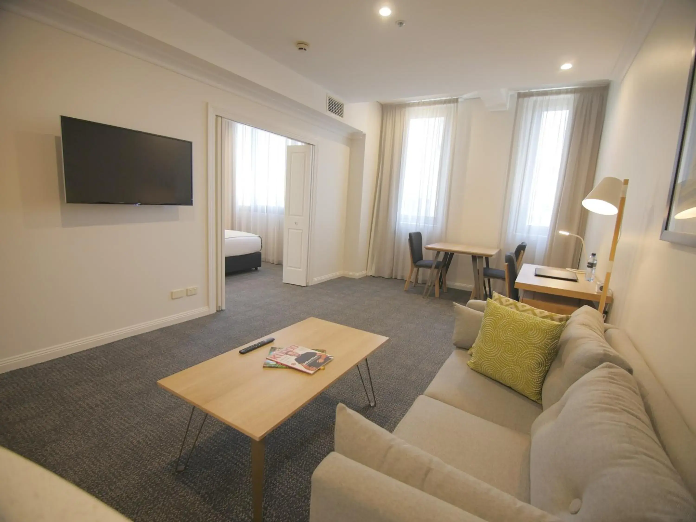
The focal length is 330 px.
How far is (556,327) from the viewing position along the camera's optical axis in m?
1.58

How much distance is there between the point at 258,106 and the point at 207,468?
3473mm

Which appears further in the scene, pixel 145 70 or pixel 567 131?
pixel 567 131

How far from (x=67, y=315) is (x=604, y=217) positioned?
4.66 m

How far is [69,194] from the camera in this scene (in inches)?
89.6

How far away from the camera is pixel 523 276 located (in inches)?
116

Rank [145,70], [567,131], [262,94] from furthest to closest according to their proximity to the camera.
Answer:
[567,131], [262,94], [145,70]

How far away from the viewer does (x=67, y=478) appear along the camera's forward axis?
58.5 inches

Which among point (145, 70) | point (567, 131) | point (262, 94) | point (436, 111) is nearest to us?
point (145, 70)

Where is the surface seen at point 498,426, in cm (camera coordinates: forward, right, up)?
(136, 63, -69)

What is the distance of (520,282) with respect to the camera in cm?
267

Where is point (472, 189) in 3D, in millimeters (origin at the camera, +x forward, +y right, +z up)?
(5133, 1955, 1128)

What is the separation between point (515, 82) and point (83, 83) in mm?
4050

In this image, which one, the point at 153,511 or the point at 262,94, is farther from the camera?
the point at 262,94

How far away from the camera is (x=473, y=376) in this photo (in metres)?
1.73

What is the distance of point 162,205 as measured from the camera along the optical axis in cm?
294

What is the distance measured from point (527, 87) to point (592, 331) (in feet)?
13.2

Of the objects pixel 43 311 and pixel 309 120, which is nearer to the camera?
pixel 43 311

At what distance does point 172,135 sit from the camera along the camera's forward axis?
293 centimetres

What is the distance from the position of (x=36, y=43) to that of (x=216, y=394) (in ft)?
8.46

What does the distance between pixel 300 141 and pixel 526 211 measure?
11.1 ft

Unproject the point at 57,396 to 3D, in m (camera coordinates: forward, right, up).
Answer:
(2.00, -1.79, -0.84)

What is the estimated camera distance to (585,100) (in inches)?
166
